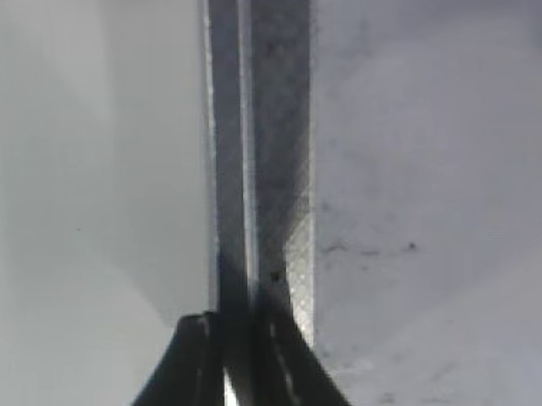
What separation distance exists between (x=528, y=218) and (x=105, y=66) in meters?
0.07

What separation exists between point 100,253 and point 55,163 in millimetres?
17

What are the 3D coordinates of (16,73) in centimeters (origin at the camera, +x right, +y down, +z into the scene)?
(-3.9, -2.0, 10.6)

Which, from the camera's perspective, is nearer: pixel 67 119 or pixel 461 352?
pixel 67 119

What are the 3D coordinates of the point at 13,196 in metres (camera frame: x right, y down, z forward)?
(-0.042, -0.001, 0.113)

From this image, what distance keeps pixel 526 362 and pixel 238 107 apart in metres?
0.07

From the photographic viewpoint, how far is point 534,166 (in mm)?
118

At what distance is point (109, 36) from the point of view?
0.345 ft

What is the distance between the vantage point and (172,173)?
11.4cm

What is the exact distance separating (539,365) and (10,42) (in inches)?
4.21

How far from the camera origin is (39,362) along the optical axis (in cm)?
12.4

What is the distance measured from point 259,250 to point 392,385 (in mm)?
38

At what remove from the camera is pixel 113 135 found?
0.11m

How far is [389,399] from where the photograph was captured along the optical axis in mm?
132

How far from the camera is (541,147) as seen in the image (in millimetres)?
117

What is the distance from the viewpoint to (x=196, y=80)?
0.350 feet

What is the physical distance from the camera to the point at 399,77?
10.9cm

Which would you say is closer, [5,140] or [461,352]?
[5,140]

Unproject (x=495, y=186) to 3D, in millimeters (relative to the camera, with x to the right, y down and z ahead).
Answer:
(37, -3, 119)

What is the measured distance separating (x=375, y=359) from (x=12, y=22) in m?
0.08
